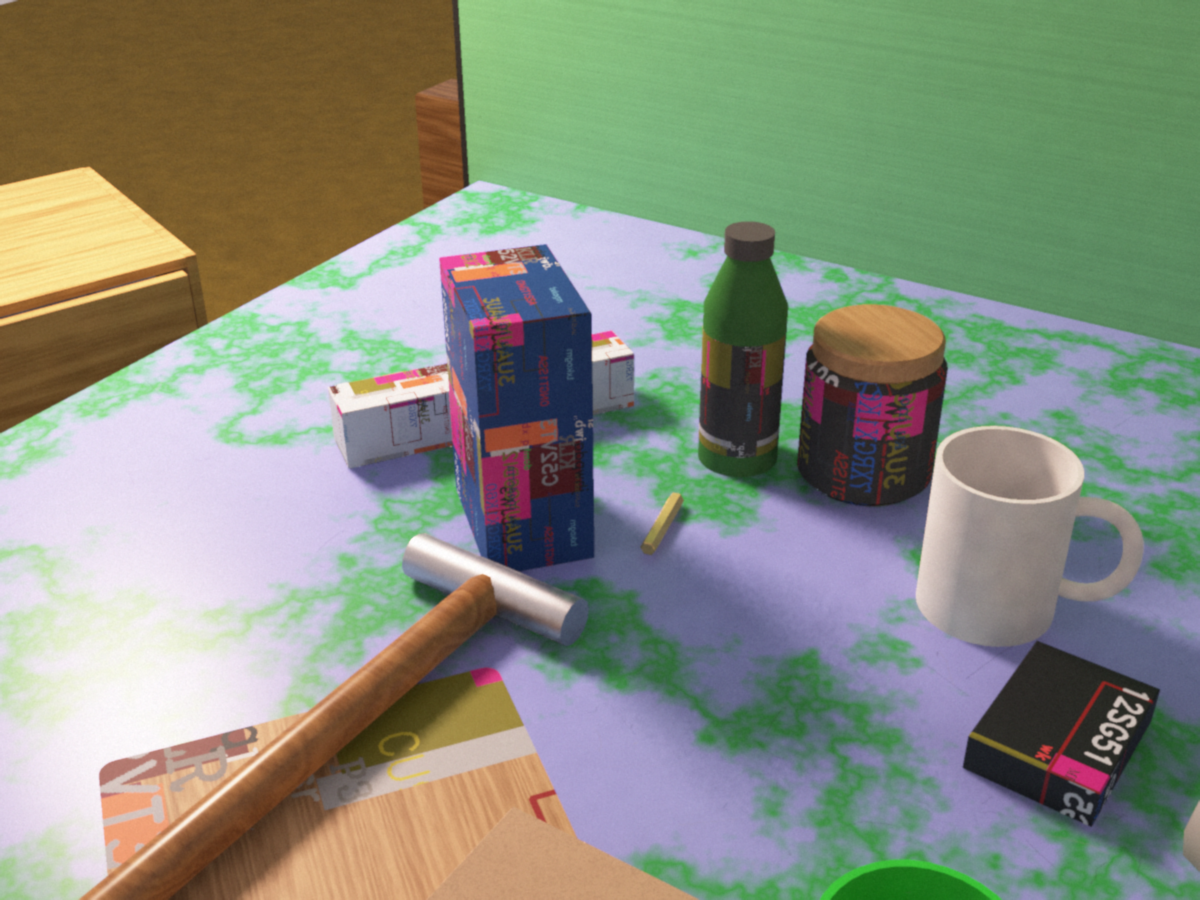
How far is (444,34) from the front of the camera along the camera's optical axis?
15.720 ft

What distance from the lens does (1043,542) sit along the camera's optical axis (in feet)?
2.297

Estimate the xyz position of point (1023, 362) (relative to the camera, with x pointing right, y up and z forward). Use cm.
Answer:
(31.1, 6.4, 100.4)

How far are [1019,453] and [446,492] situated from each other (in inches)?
13.68

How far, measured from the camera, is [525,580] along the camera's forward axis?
0.743 metres

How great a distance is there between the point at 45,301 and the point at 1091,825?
104.3 centimetres

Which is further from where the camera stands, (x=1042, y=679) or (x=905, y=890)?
(x=1042, y=679)

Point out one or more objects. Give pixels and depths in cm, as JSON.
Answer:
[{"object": "jar", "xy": [872, 404], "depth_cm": 80.2}, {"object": "bottle", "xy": [743, 356], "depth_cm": 83.0}]

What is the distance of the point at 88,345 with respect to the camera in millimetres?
1316

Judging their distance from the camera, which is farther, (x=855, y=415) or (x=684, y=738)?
(x=855, y=415)

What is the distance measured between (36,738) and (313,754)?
15.0 cm

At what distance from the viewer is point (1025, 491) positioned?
0.758 m

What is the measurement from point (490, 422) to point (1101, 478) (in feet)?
1.328

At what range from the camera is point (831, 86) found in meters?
1.080

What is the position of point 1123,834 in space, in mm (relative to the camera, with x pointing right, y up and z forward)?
(239, -175, 623)

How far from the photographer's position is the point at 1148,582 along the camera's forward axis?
2.562 feet

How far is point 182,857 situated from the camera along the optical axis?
1.931 feet
